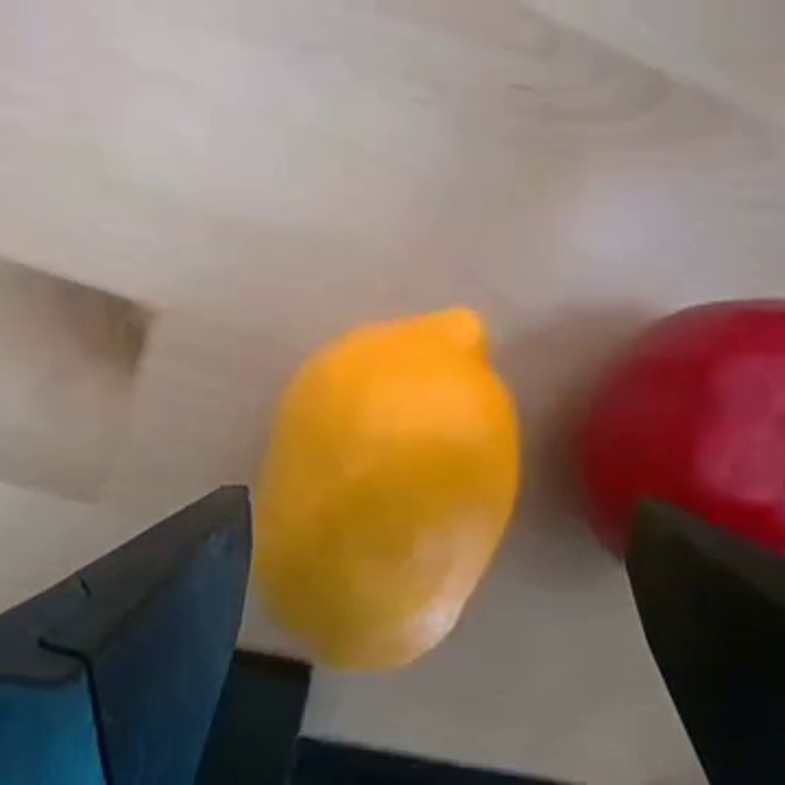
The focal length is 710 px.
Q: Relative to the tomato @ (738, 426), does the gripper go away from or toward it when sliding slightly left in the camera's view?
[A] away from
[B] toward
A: A
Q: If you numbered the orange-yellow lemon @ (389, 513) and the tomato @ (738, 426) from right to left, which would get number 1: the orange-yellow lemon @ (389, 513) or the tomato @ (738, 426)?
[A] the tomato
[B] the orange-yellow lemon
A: A
